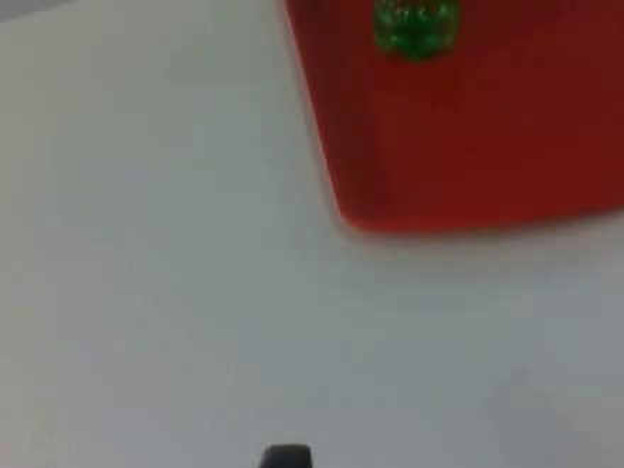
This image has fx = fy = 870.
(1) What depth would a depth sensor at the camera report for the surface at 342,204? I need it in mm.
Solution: 530 millimeters
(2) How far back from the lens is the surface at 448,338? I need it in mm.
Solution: 475 millimeters
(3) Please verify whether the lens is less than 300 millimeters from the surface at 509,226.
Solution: no
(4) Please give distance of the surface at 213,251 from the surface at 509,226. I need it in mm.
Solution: 180 millimeters
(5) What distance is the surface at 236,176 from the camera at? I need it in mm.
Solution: 575 millimeters
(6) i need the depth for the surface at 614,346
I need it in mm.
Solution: 462 millimeters
